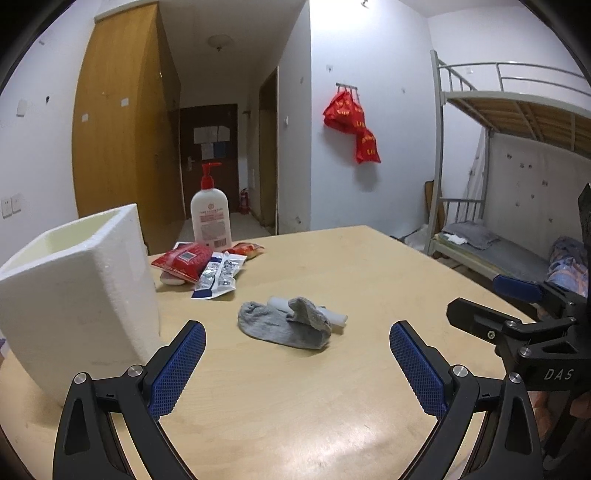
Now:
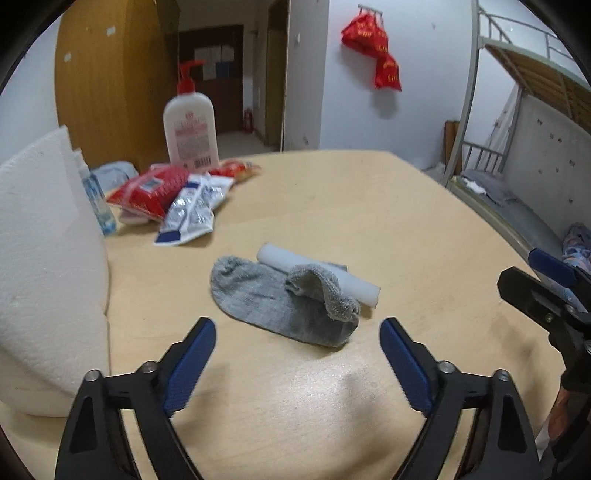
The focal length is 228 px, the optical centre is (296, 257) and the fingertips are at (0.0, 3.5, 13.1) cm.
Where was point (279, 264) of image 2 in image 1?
[281, 307]
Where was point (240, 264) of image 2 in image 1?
[257, 306]
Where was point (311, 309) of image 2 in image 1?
[302, 330]
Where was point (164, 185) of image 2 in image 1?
[196, 257]
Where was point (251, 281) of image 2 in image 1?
[265, 316]
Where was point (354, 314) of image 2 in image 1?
[326, 324]
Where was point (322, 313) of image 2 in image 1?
[310, 332]
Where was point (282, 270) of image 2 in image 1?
[283, 310]
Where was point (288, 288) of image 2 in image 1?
[288, 320]
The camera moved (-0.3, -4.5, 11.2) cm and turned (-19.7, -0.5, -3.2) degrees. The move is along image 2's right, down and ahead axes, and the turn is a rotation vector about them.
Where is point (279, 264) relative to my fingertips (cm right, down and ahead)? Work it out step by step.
Match in image 1: (281, 307)
Lens distortion: small
Without the rotation = (281, 307) rotated by (19.7, 0.5, 3.2) degrees = (283, 227)
Shift in y = 227 - 264 = -37 px
Pixels from centre = 227 - 257 = -30 px
Depth = (focal length * move down - pixels from centre * move ahead) / shift = (228 * (-4.5) - (-30) * 11.2) / (-37) = (-1026 - (-336)) / (-37) = -690 / (-37) = 18.6 cm
Right of the camera = (x - centre x) * depth / focal length = (279 - 296) * 18.6 / 228 = -1.4 cm
Down from the camera = (y - centre y) * depth / focal length = (264 - 257) * 18.6 / 228 = 0.6 cm
From the fingertips = (right, down, depth) - fingertips = (-1.4, 0.6, 18.6) - (0.0, 3.5, 13.1) = (-1.4, -2.9, 5.5) cm
Would the fingertips close on that exact spot? no
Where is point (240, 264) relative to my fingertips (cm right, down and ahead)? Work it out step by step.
Match in image 1: (257, 306)
Lens distortion: small
Without the rotation = (257, 306) rotated by (19.7, 0.5, 3.2) degrees = (259, 225)
Shift in y = 225 - 264 = -39 px
Pixels from centre = 225 - 257 = -32 px
Depth = (focal length * move down - pixels from centre * move ahead) / shift = (228 * (-4.5) - (-32) * 11.2) / (-39) = (-1026 - (-358.4)) / (-39) = -667.6 / (-39) = 17.1 cm
Right of the camera ~ -4.4 cm
Down from the camera ~ 0.5 cm
From the fingertips = (right, down, depth) - fingertips = (-4.4, 0.5, 17.1) - (0.0, 3.5, 13.1) = (-4.4, -3.0, 4.0) cm
Would the fingertips close on that exact spot? no
